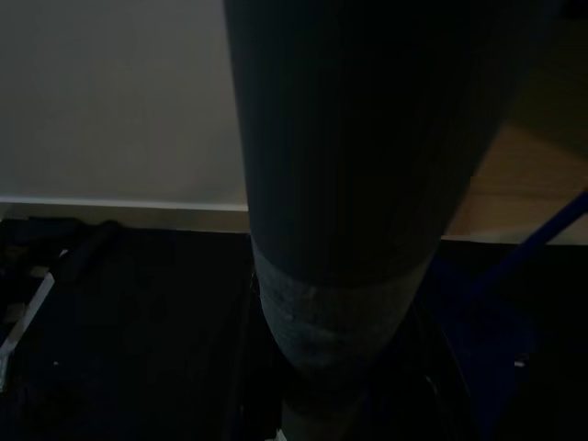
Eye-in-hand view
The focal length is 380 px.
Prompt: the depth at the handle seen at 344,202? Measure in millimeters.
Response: 51 millimeters.

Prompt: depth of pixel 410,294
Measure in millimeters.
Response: 62 millimeters.

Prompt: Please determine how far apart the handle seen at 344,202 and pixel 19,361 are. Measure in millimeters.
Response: 976 millimeters.

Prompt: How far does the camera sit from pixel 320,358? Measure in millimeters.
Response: 64 millimeters.

